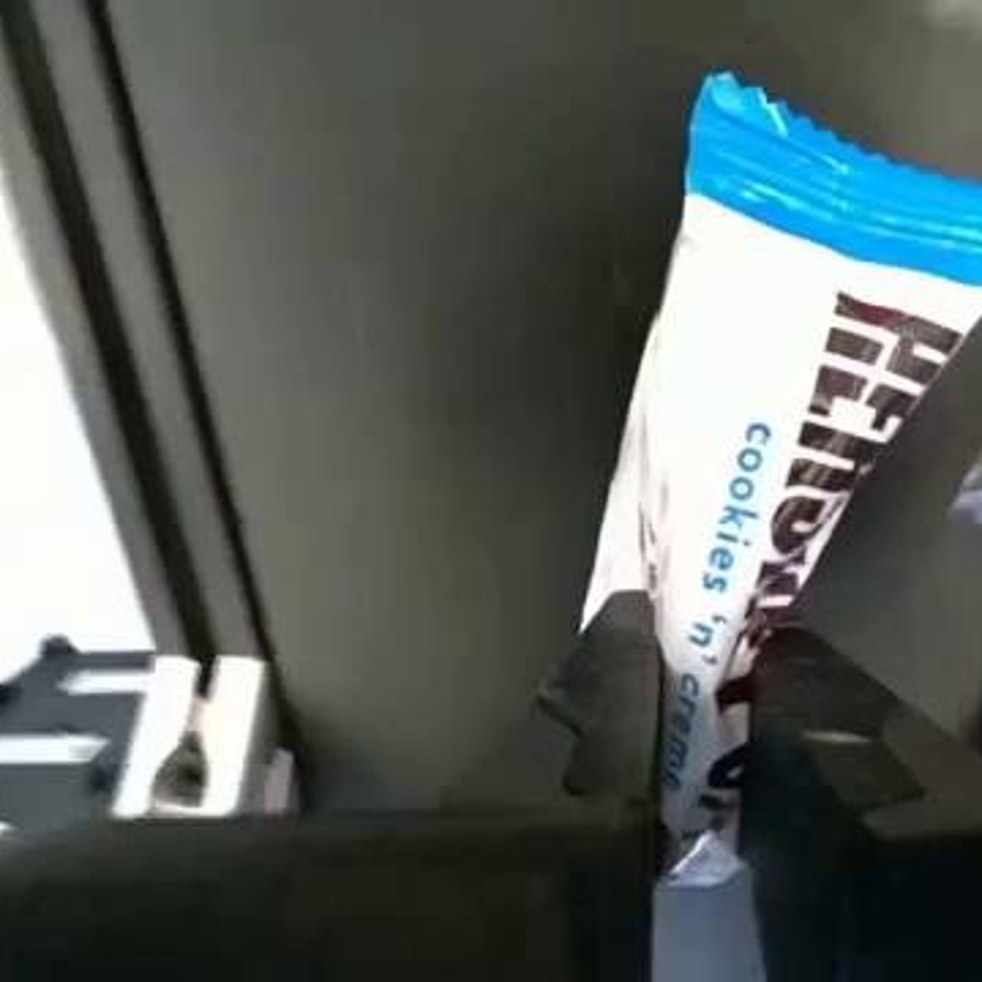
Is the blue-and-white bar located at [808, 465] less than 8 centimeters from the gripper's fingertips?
Yes.
